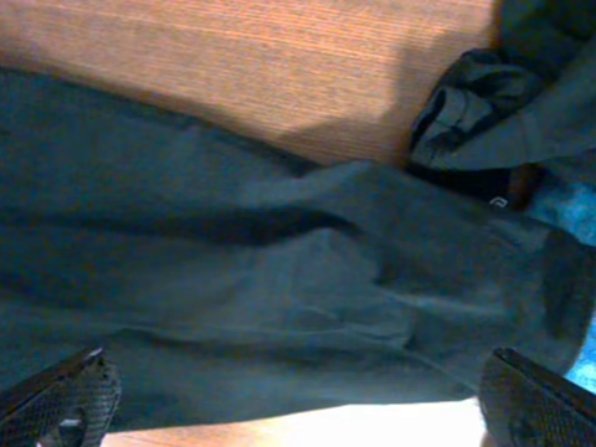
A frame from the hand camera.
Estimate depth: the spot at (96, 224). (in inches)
Around 12.6 in
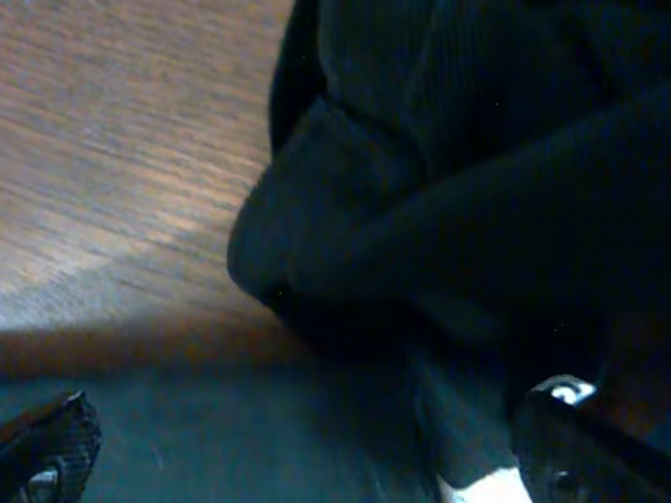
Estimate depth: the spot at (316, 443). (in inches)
Around 5.0 in
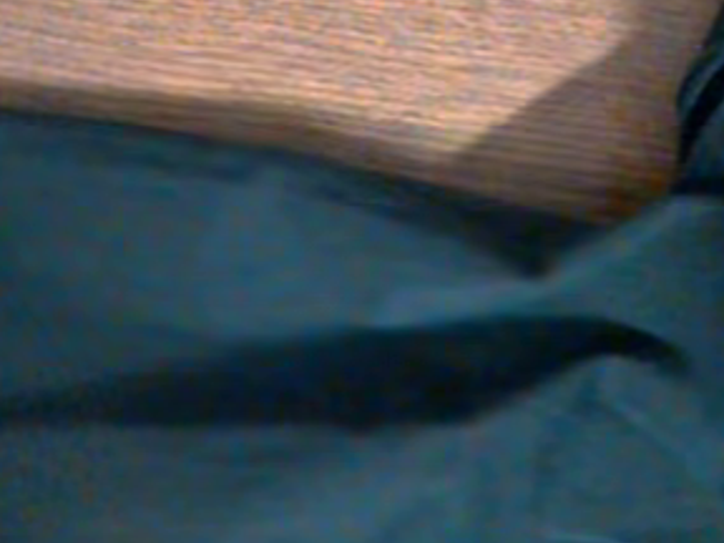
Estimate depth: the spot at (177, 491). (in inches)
Around 10.9 in
